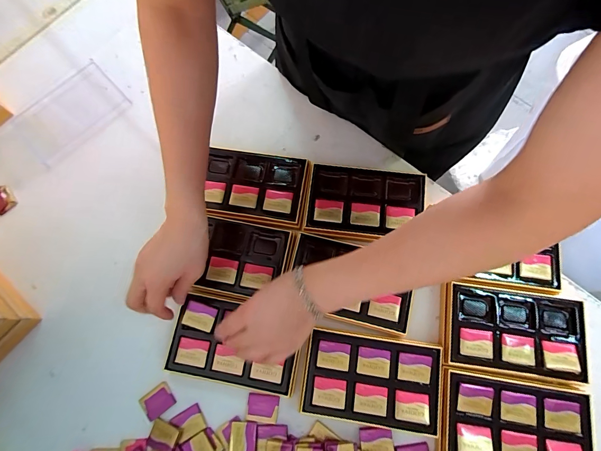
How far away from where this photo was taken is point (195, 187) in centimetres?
36.1

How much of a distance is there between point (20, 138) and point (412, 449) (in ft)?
2.48

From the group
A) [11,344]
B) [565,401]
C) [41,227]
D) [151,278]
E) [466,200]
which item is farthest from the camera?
[41,227]

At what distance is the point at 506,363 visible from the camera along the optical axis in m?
0.41

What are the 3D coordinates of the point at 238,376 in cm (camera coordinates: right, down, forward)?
(-7.7, 18.8, 41.1)

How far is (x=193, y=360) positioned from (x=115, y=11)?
633mm

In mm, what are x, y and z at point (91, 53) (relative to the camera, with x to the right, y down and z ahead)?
(-376, -310, 593)

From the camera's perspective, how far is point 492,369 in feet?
1.32

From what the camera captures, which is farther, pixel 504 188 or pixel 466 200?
pixel 466 200

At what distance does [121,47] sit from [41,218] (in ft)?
1.08

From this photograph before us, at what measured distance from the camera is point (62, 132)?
0.55 m

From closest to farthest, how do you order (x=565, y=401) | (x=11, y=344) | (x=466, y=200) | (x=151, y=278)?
(x=466, y=200), (x=151, y=278), (x=565, y=401), (x=11, y=344)

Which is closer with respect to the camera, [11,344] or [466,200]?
[466,200]

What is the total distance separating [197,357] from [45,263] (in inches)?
11.39

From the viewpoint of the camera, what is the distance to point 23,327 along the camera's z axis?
450 millimetres

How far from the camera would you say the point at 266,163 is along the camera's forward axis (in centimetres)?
49.3

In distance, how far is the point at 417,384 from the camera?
0.40 m

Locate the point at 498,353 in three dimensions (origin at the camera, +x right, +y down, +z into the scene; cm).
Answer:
(24.5, 15.9, 40.9)

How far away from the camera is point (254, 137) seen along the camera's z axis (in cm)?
53.4

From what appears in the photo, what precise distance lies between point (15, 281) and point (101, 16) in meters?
0.49

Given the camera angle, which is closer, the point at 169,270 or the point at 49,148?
the point at 169,270

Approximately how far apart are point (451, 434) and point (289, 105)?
0.51 meters

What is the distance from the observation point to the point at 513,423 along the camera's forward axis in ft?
1.27
